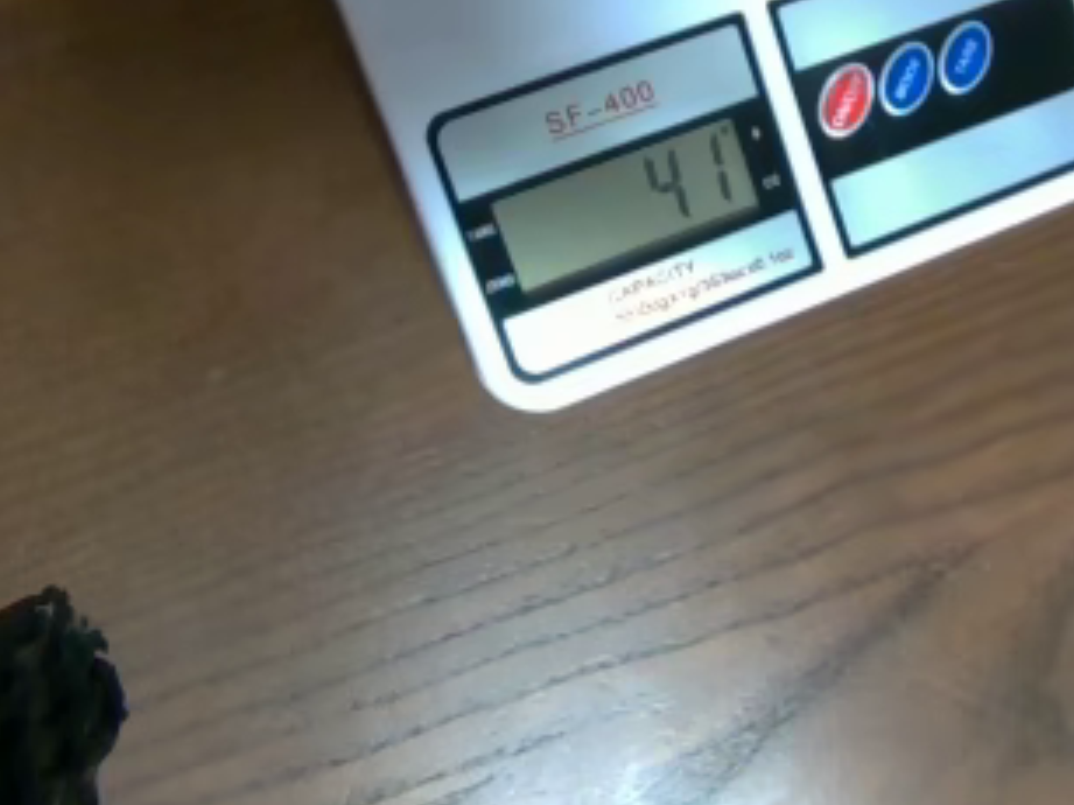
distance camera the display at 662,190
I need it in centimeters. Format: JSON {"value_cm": 22.7}
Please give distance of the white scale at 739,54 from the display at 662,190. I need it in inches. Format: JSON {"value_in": 1.2}
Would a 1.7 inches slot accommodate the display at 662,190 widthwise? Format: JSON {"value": true}
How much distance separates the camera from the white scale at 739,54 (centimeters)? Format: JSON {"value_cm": 22.8}
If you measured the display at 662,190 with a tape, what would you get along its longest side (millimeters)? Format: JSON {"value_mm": 50}
